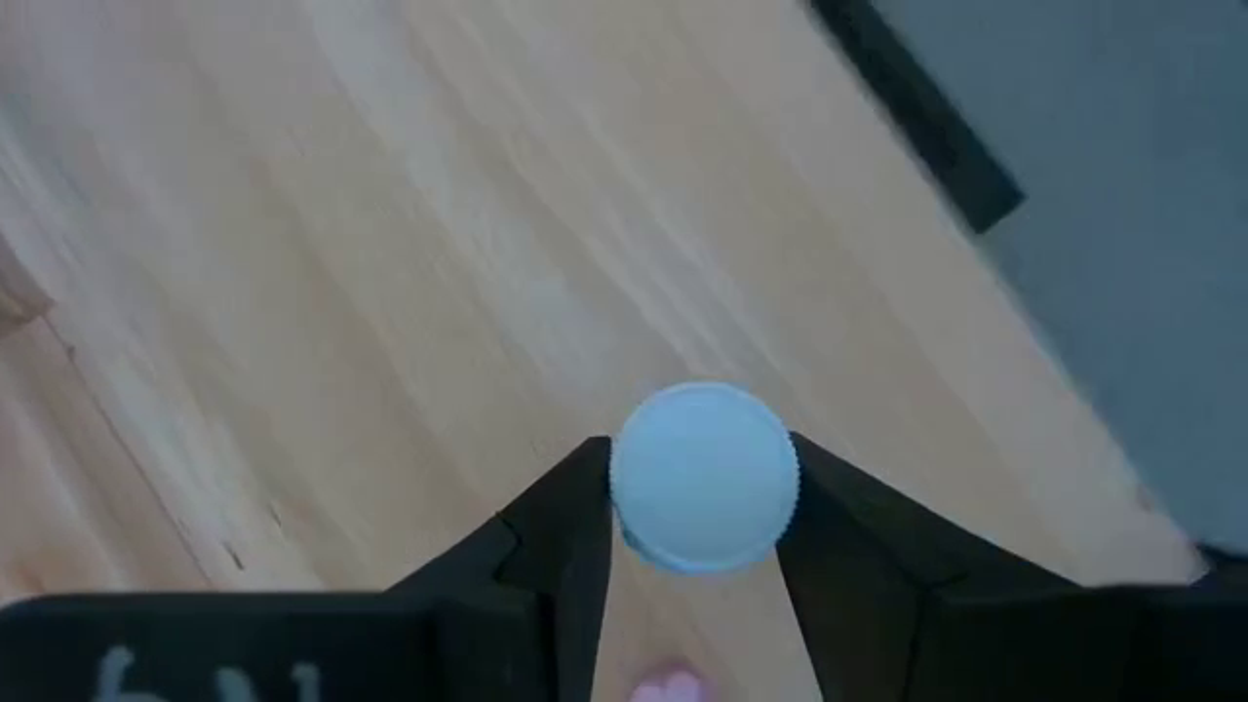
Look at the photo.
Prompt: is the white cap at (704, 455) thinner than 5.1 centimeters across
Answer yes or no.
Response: Yes.

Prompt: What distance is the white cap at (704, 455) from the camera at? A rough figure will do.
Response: 8 centimeters.

